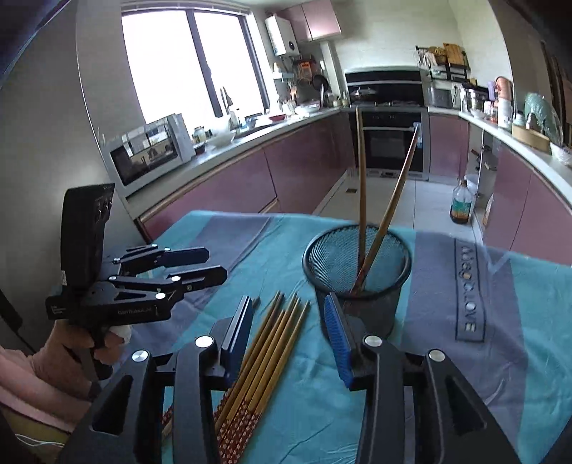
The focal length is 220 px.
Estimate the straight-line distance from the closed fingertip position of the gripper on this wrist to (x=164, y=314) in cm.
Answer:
9.1

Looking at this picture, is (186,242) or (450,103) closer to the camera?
(186,242)

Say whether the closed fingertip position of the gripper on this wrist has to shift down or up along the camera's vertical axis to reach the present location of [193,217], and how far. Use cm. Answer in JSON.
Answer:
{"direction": "up", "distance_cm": 11.5}

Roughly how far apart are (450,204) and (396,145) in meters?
0.82

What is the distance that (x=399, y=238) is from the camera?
17.6 cm

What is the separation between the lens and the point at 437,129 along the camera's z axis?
1.53 meters

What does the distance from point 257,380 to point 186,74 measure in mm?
1947

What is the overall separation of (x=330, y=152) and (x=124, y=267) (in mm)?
2063

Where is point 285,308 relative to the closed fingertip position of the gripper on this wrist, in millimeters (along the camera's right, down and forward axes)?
(-4, 41, 141)

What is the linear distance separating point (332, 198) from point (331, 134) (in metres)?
0.66

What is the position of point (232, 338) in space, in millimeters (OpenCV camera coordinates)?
(-22, 36, 80)

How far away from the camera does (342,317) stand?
0.09 meters

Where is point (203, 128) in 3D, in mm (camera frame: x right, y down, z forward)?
(-608, -857, 1335)

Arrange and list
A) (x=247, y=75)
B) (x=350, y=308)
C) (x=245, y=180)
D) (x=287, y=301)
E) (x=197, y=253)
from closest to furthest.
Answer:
(x=350, y=308)
(x=197, y=253)
(x=287, y=301)
(x=245, y=180)
(x=247, y=75)

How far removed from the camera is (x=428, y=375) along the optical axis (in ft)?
0.17

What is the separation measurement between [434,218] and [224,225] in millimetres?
1659

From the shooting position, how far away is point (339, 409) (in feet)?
0.52

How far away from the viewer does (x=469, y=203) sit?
1.21 m

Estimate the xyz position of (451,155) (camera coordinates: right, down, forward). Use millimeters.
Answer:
(1645, -925, 1609)

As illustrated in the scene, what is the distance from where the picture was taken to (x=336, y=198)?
203.3cm

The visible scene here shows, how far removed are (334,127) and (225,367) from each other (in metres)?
2.32

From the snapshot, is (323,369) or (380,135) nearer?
(323,369)

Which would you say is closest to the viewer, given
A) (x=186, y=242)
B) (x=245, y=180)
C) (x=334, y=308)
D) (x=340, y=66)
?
(x=334, y=308)

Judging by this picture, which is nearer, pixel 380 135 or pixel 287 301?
pixel 287 301

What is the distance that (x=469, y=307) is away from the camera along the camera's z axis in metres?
0.19

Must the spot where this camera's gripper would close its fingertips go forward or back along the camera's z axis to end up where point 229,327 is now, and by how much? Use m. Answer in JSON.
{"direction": "back", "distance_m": 0.043}

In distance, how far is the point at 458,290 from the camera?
8.32 inches
